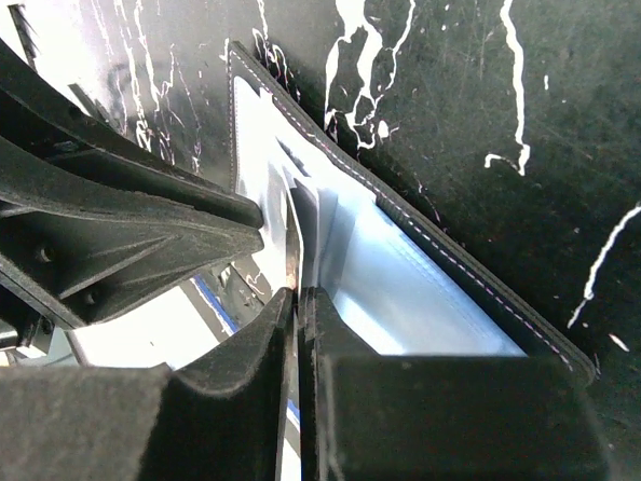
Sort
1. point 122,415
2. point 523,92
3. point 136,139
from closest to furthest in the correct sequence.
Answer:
point 122,415
point 523,92
point 136,139

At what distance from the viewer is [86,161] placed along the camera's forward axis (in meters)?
0.152

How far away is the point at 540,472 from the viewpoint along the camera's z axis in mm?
29

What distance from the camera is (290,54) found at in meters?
0.145

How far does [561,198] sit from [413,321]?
6.3 cm

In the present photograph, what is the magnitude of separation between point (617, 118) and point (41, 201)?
0.146 m

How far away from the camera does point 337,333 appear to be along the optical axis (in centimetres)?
9.6

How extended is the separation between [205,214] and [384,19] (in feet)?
0.312

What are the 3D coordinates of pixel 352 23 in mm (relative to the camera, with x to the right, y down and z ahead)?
(9, -61, 118)

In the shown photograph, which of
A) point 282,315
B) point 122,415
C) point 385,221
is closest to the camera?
point 122,415

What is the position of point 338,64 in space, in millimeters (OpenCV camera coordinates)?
(5, -53, 129)

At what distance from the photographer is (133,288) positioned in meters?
0.178

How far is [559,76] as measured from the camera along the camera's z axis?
3.24 inches

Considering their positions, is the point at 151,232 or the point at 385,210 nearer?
the point at 385,210

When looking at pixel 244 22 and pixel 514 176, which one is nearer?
pixel 514 176

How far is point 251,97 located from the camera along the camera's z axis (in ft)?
0.540

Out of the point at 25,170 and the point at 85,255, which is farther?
the point at 85,255

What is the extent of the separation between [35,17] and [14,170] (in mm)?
484

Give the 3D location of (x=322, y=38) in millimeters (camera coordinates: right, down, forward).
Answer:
(1, -62, 130)

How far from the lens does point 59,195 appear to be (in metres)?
0.131

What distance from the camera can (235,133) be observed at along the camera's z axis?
19.0 centimetres

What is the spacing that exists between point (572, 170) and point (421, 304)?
6.0 centimetres

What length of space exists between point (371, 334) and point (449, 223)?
63 millimetres
